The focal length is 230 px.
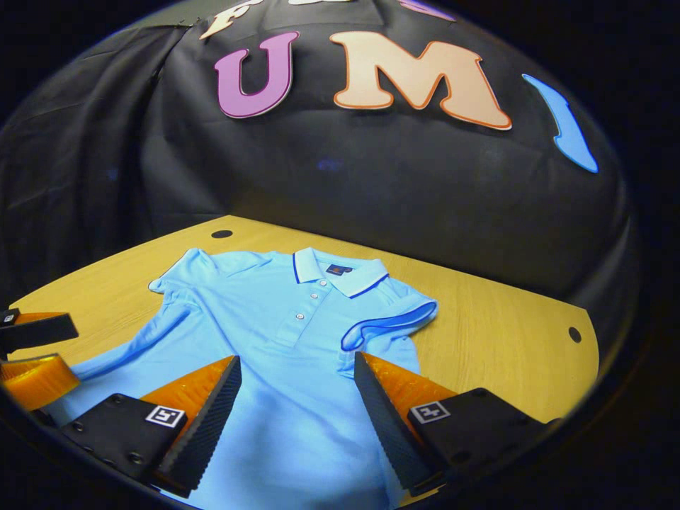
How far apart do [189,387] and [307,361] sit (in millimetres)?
147

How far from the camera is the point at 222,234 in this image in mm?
521

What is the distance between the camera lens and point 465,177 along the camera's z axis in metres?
0.363

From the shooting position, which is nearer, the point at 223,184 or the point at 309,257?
the point at 309,257

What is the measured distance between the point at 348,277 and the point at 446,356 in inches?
8.29

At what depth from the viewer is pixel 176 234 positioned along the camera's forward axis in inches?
19.92

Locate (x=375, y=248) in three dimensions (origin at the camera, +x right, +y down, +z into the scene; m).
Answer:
(0.082, -0.016, 0.522)

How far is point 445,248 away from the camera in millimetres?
448

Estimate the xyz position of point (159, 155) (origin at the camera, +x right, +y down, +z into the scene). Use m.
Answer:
(-0.610, -0.417, 0.533)

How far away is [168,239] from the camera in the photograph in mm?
473

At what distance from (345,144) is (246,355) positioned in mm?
452

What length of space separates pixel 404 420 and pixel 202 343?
0.233 meters

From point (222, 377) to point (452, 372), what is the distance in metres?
0.230

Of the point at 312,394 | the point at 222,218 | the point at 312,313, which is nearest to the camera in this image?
the point at 312,394

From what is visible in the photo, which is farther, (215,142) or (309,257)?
(215,142)

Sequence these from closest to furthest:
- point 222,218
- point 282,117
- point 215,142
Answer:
1. point 282,117
2. point 215,142
3. point 222,218

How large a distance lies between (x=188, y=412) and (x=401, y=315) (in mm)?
234

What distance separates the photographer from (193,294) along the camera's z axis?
0.274 m

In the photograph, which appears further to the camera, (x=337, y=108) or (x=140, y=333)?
(x=337, y=108)

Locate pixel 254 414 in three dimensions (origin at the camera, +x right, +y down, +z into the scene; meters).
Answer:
(-0.065, 0.157, 0.139)

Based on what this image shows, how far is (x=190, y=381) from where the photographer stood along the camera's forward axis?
0.269 feet

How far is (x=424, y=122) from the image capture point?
34.2cm

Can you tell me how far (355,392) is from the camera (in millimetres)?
177
